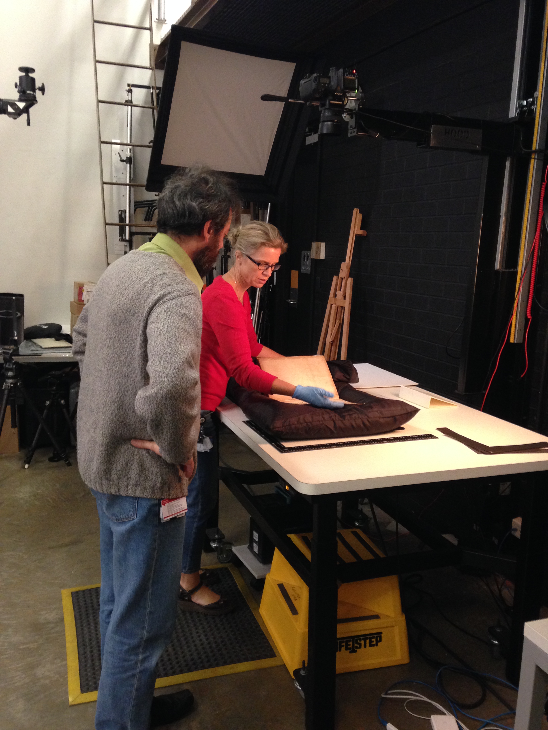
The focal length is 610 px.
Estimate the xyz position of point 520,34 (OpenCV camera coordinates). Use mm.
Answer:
(965, -1293, 2367)

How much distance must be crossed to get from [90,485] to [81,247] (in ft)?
12.9

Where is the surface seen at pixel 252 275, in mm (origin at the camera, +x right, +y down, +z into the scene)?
(-88, -361, 2441)

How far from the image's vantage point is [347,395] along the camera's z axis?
93.6 inches

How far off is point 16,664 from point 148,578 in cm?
108

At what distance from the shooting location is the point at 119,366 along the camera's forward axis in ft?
4.68

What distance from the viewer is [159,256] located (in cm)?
146

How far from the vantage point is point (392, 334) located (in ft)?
12.4

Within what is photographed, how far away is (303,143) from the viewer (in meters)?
4.94

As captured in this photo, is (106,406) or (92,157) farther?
(92,157)

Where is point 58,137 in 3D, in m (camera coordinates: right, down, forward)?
(-1.75, -1.84, 4.91)

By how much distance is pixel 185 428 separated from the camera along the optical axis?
1.40 m

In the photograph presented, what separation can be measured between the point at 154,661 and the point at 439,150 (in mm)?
2829

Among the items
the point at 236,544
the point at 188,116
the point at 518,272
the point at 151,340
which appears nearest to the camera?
the point at 151,340

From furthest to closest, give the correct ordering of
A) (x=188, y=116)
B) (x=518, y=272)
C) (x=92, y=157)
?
1. (x=92, y=157)
2. (x=188, y=116)
3. (x=518, y=272)

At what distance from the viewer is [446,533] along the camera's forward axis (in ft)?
10.8

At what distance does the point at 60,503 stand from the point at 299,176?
3.26 m

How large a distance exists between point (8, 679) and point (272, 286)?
3.86 meters

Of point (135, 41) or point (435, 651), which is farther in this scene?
point (135, 41)

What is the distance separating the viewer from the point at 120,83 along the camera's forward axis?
5066 millimetres

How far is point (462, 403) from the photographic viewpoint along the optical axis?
10.3ft

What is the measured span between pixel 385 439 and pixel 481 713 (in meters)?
0.95

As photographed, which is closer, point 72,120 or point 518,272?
point 518,272
